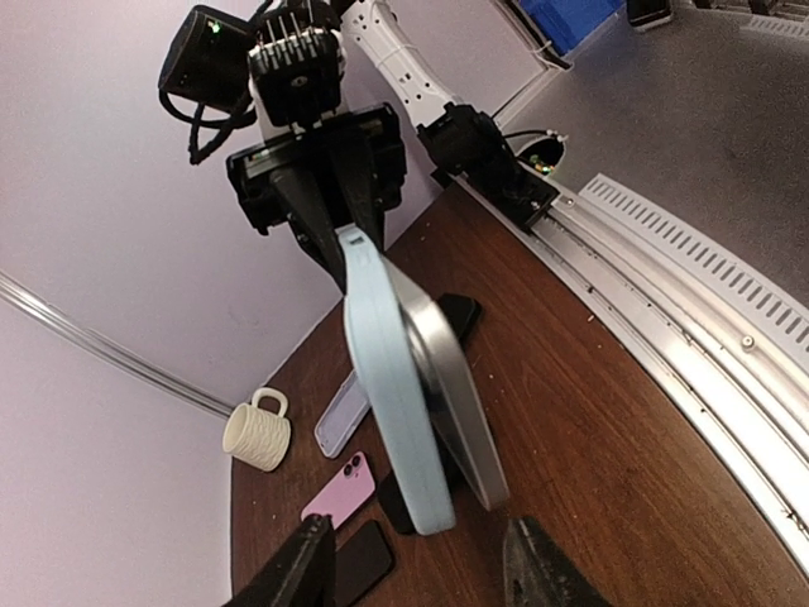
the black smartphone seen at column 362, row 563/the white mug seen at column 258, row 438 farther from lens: the white mug
